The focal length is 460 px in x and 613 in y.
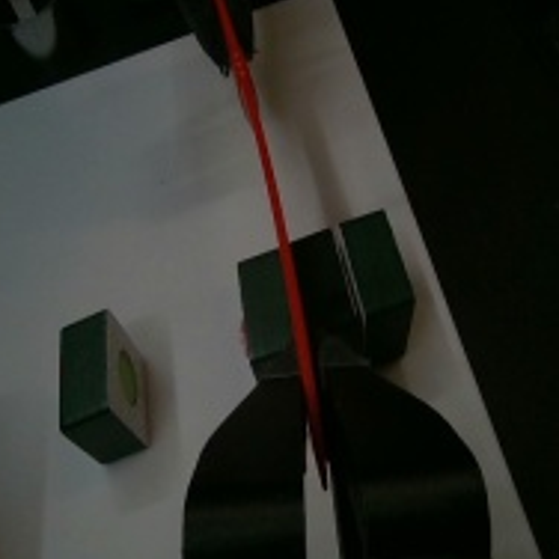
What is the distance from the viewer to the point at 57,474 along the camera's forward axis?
19.2 centimetres

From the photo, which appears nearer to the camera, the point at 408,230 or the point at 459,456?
the point at 459,456

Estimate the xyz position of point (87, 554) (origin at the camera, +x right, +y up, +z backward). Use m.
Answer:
(-0.072, -0.078, -0.175)

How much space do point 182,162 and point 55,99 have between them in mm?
122

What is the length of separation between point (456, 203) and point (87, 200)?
0.650ft

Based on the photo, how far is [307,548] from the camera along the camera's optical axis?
0.16m

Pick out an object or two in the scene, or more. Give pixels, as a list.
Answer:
- knife (269,173)

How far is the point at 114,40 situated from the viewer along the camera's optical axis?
335mm

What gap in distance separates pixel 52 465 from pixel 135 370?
46 millimetres

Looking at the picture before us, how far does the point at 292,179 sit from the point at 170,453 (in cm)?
11.5

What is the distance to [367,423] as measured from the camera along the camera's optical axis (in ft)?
0.29

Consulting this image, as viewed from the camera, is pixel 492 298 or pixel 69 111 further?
pixel 69 111

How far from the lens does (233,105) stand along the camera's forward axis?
27.2cm

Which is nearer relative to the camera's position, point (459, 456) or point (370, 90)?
point (459, 456)

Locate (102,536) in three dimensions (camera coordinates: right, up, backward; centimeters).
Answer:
(-6.7, -7.3, -17.6)

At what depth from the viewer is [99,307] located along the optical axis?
227 millimetres

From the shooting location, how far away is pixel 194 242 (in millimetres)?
231

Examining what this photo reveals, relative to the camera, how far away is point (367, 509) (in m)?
0.07
